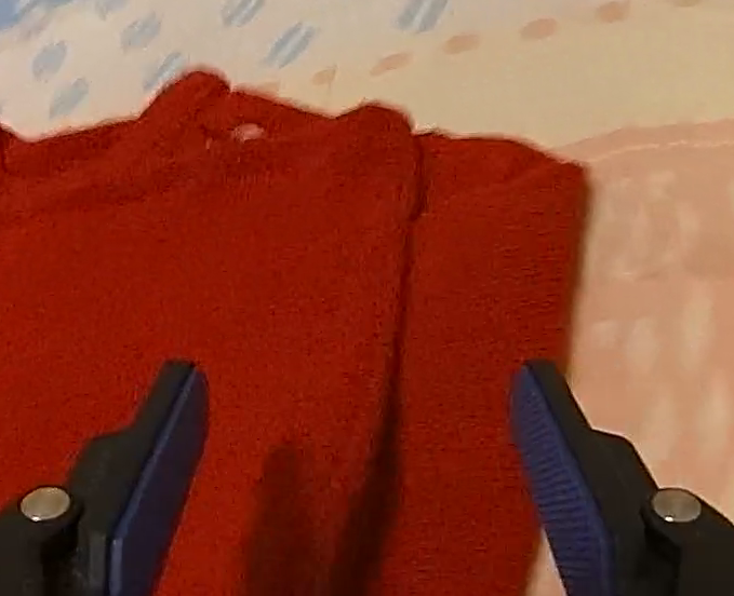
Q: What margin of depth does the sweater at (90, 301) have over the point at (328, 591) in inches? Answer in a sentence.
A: The depth gap between the point at (328, 591) and the farther sweater at (90, 301) is 3.6 inches.
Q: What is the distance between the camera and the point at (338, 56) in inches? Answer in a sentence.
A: From where the picture was taken, the point at (338, 56) is about 11.0 inches away.
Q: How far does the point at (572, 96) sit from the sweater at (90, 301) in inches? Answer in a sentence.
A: The sweater at (90, 301) and the point at (572, 96) are 7.6 inches apart.
